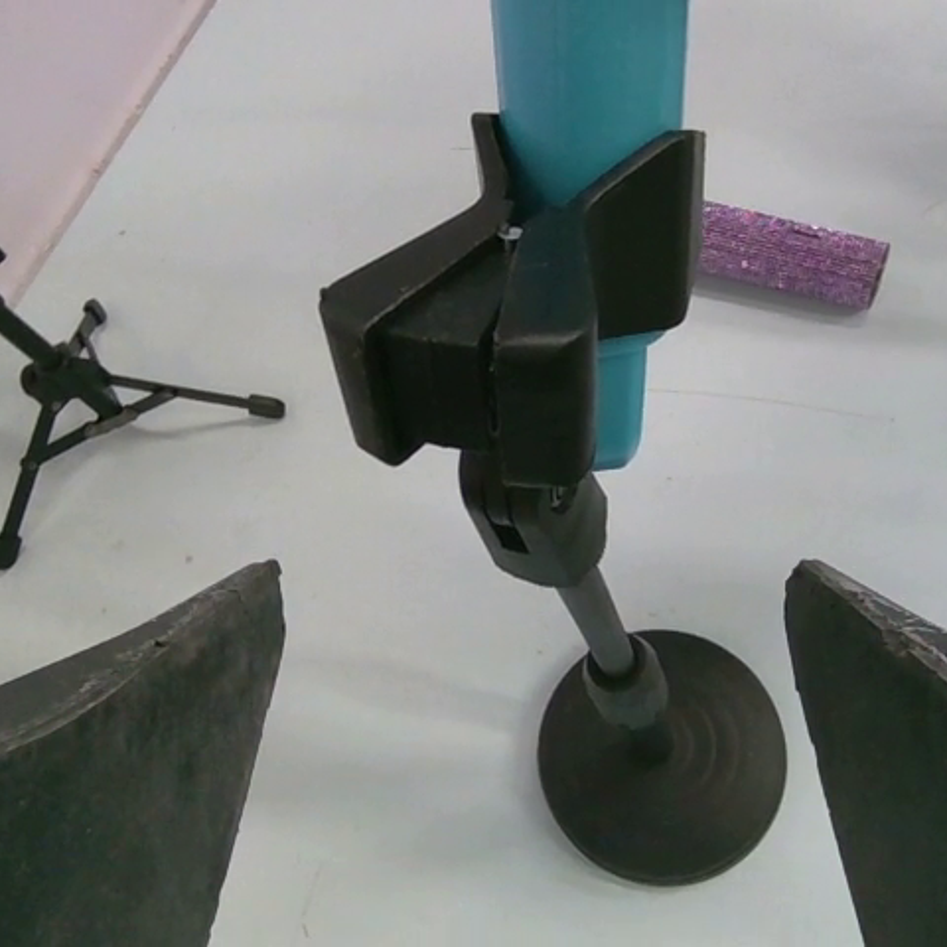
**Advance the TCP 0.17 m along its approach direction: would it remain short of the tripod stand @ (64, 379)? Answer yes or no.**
Yes.

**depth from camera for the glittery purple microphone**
Around 0.467 m.

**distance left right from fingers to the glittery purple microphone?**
0.125 m to the right.

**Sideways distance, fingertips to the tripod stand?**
0.275 m to the left.

